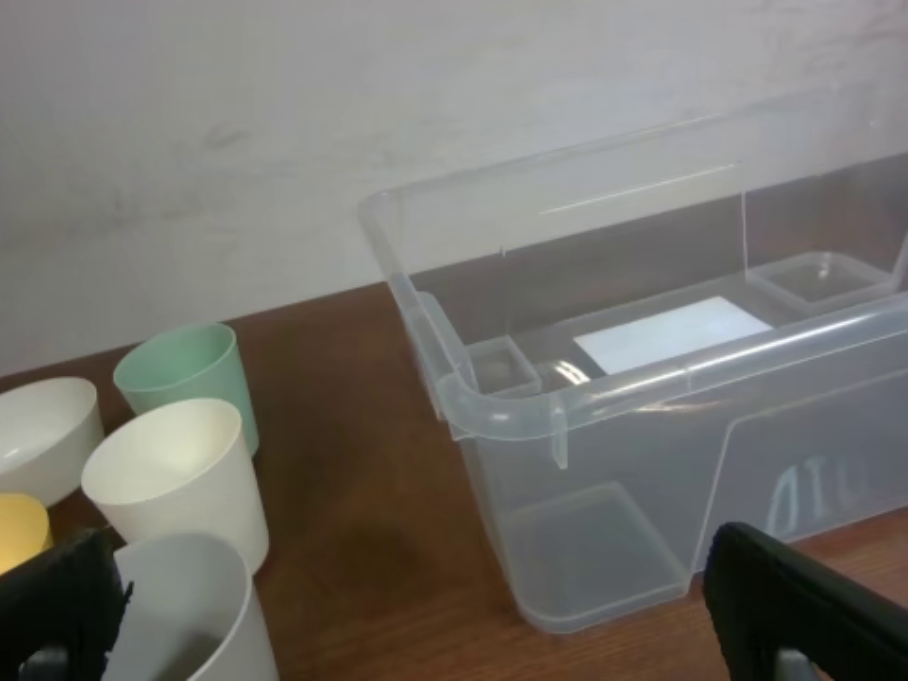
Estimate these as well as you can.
from the fingertips, is the white label under 900 mm away

yes

